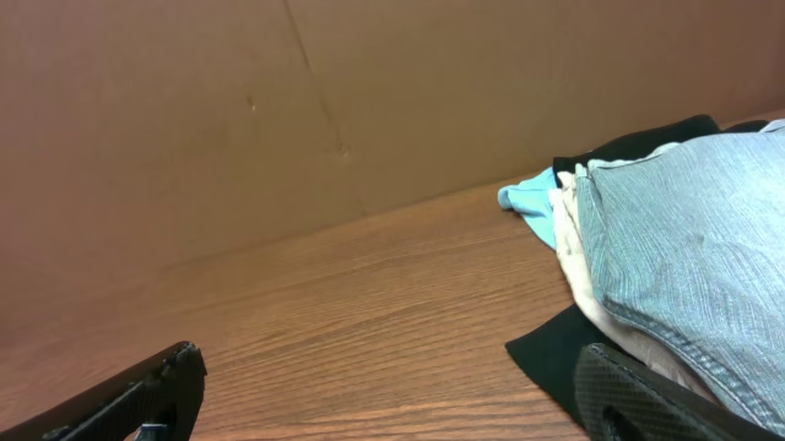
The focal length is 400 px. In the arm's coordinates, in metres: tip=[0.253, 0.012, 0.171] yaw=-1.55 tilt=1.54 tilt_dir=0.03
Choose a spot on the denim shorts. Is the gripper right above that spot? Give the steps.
Denim shorts: pixel (687, 257)
Going straight down, the gripper lands: below the image
Gap right in the image ≈ 0.171 m
Gap up in the image ≈ 0.157 m
Image right, in the arm's axes = (cos(yaw), sin(yaw)) = (cos(-1.55), sin(-1.55)) = (0.021, -1.000)
Image up, in the arm's axes = (-sin(yaw), cos(yaw)) = (1.000, 0.021)
Move = gap right × image right + gap up × image up = 0.171 × (0.021, -1.000) + 0.157 × (1.000, 0.021) = (0.161, -0.168) m
New position = tip + move = (0.253, 0.012) + (0.161, -0.168) = (0.414, -0.156) m
Distance to move = √(0.161² + (-0.168)²) = 0.233 m
Lined up (within 0.02 m)? 0.233 ≥ 0.02, so no
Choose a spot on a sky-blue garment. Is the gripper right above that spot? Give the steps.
Sky-blue garment: pixel (530, 202)
Going straight down, the gripper lands: below the image
Gap right in the image ≈ 0.127 m
Gap up in the image ≈ 0.374 m
Image right, in the arm's axes = (cos(yaw), sin(yaw)) = (cos(-1.55), sin(-1.55)) = (0.021, -1.000)
Image up, in the arm's axes = (-sin(yaw), cos(yaw)) = (1.000, 0.021)
Move = gap right × image right + gap up × image up = 0.127 × (0.021, -1.000) + 0.374 × (1.000, 0.021) = (0.377, -0.119) m
New position = tip + move = (0.253, 0.012) + (0.377, -0.119) = (0.630, -0.107) m
Distance to move = √(0.377² + (-0.119)²) = 0.395 m
Lined up (within 0.02 m)? 0.395 ≥ 0.02, so no
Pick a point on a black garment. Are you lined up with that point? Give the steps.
Black garment: pixel (552, 355)
Going straight down, the gripper lands: below the image
Gap right in the image ≈ 0.072 m
Gap up in the image ≈ 0.153 m
Image right, in the arm's axes = (cos(yaw), sin(yaw)) = (cos(-1.55), sin(-1.55)) = (0.021, -1.000)
Image up, in the arm's axes = (-sin(yaw), cos(yaw)) = (1.000, 0.021)
Move = gap right × image right + gap up × image up = 0.072 × (0.021, -1.000) + 0.153 × (1.000, 0.021) = (0.155, -0.069) m
New position = tip + move = (0.253, 0.012) + (0.155, -0.069) = (0.408, -0.057) m
Distance to move = √(0.155² + (-0.069)²) = 0.170 m
Lined up (within 0.02 m)? 0.170 ≥ 0.02, so no
